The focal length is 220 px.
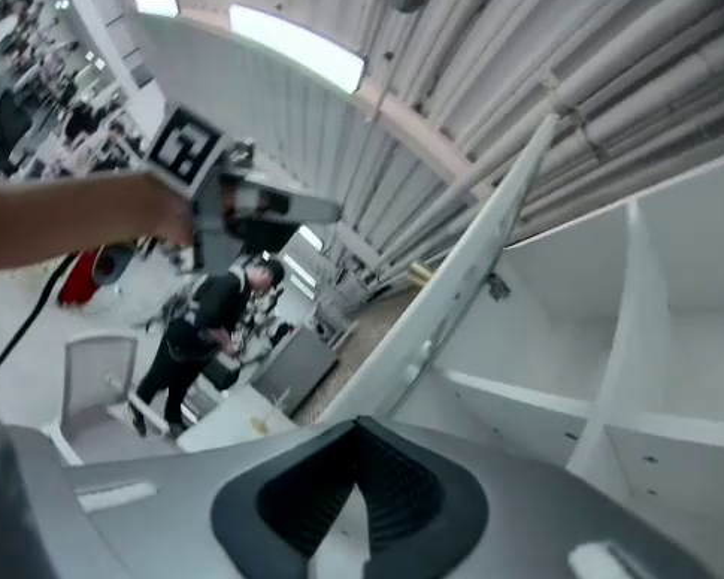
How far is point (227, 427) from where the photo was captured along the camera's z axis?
1.015 metres

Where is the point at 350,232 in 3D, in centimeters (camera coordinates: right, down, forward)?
(-16.7, -81.2, 314.8)

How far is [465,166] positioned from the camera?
49.83 inches

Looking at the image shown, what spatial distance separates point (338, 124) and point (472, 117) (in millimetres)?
1189

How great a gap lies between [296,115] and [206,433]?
2721 millimetres

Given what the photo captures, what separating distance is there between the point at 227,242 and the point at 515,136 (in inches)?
41.06

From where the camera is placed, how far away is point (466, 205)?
4.359 feet

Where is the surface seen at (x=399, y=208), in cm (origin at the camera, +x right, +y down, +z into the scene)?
(36.7, -80.8, 217.3)

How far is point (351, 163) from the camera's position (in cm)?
209.6

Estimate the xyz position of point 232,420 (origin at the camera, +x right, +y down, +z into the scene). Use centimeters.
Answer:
(-78.1, 76.9, 110.4)

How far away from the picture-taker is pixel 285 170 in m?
3.041

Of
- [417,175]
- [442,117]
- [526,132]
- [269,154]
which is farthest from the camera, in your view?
[269,154]

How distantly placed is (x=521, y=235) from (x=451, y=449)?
1.346 m

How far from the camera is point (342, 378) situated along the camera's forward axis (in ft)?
6.373

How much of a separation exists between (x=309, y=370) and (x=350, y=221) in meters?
1.996

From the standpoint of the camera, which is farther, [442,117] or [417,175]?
[417,175]

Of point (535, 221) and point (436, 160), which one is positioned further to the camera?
point (436, 160)

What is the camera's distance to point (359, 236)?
124.78 inches

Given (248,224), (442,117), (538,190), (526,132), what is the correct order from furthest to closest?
(442,117), (538,190), (526,132), (248,224)

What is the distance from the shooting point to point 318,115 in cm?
181.2

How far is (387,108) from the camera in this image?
3.983 feet

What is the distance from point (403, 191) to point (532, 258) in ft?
5.721

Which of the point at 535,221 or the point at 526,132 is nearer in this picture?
the point at 526,132
